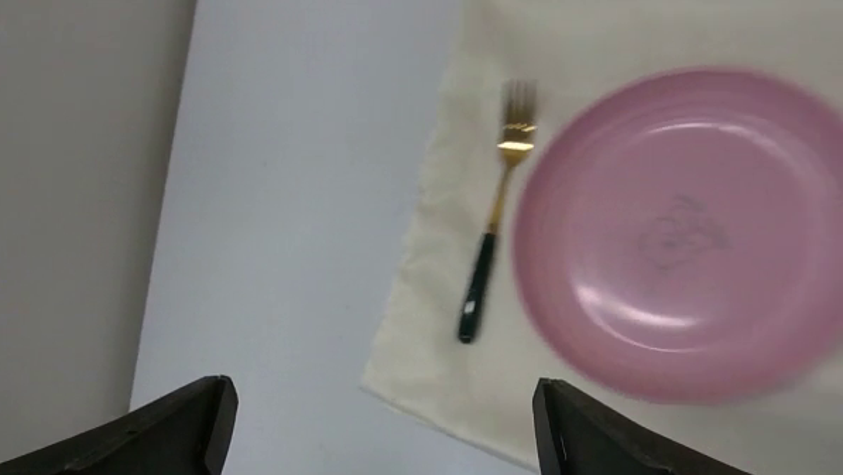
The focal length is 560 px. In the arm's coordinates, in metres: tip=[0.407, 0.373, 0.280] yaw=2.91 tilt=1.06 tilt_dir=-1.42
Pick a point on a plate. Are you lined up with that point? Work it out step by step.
Plate: pixel (681, 255)
Going straight down, the gripper lands at: (612, 373)
Error right in the image ≈ 0.042 m
Error up in the image ≈ 0.074 m
Image right, in the arm's axes = (cos(yaw), sin(yaw)) = (cos(2.91), sin(2.91)) = (-0.973, 0.230)
Image up, in the arm's axes = (-sin(yaw), cos(yaw)) = (-0.230, -0.973)
Move = error right × image right + error up × image up = 0.042 × (-0.973, 0.230) + 0.074 × (-0.230, -0.973) = (-0.058, -0.062) m
Target = tip + move = (0.407, 0.373) + (-0.058, -0.062) = (0.349, 0.311) m
Distance to move = √((-0.058)² + (-0.062)²) = 0.085 m
Lined up (within 0.02 m)? 0.085 ≥ 0.02, so no
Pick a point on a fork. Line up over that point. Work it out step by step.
Fork: pixel (489, 238)
Going straight down, the gripper lands at: (612, 373)
Error right in the image ≈ -0.083 m
Error up in the image ≈ 0.096 m
Image right, in the arm's axes = (cos(yaw), sin(yaw)) = (cos(2.91), sin(2.91)) = (-0.973, 0.230)
Image up, in the arm's axes = (-sin(yaw), cos(yaw)) = (-0.230, -0.973)
Move = error right × image right + error up × image up = -0.083 × (-0.973, 0.230) + 0.096 × (-0.230, -0.973) = (0.059, -0.112) m
Target = tip + move = (0.407, 0.373) + (0.059, -0.112) = (0.466, 0.261) m
Distance to move = √(0.059² + (-0.112)²) = 0.127 m
Lined up already (within 0.02 m)? 0.127 ≥ 0.02, so no
